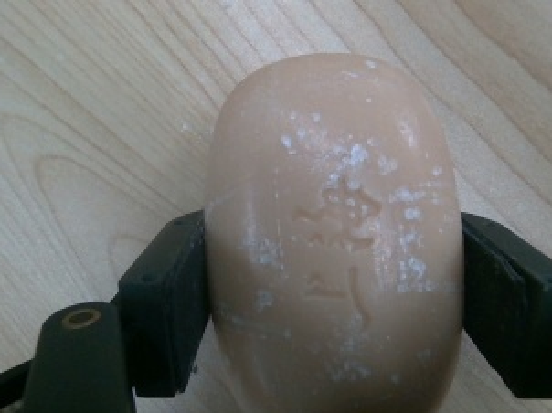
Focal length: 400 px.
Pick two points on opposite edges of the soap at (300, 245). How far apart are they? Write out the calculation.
True size ≈ 4.9 cm
Endpoints: (207, 248), (461, 242)
Size in pixels = √((461 - 207)² + (248 - 242)²) = 254 px
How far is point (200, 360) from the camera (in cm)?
10.6
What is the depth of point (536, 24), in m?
0.106
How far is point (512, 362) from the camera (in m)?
0.071
